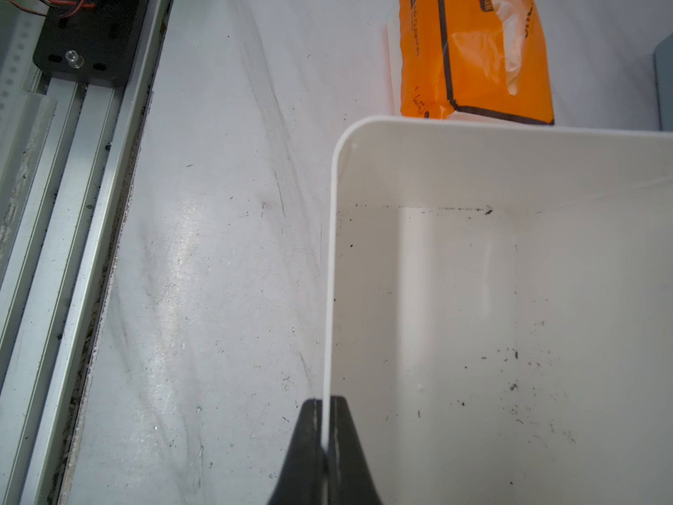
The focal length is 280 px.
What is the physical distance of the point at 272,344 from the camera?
0.722 ft

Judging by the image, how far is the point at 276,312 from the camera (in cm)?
22.5

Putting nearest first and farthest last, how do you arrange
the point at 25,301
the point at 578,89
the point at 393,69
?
1. the point at 25,301
2. the point at 393,69
3. the point at 578,89

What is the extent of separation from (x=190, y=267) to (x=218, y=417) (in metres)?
0.108

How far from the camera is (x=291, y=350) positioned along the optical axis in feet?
0.727

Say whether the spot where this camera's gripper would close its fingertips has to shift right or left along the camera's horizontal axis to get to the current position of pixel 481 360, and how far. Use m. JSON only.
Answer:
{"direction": "right", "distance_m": 0.110}

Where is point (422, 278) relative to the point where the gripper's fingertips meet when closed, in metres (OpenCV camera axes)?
(0.066, -0.033, 0.113)

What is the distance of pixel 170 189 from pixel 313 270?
0.443 ft

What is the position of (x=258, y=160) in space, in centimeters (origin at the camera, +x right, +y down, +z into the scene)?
(-7.0, -7.6, 24.8)

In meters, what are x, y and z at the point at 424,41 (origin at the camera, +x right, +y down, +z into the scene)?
(0.068, -0.152, 0.221)

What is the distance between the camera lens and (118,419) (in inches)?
7.61

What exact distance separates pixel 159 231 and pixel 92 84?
138mm

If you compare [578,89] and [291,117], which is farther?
[578,89]

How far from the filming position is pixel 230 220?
23.3 cm

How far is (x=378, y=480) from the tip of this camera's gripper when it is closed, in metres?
0.135

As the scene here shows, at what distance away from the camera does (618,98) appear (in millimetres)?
337

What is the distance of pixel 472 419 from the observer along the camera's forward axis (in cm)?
20.8

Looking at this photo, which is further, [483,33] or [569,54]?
[569,54]

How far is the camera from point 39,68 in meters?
0.223

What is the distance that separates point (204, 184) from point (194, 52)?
122 millimetres

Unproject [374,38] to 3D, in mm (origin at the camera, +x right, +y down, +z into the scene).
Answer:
(39, -207, 295)

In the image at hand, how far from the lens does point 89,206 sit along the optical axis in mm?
219

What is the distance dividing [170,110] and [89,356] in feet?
0.644

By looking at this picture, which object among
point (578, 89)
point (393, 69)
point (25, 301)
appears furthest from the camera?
point (578, 89)

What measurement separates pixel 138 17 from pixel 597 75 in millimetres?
489

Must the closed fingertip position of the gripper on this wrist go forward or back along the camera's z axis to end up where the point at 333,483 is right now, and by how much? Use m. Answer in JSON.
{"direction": "back", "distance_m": 0.031}
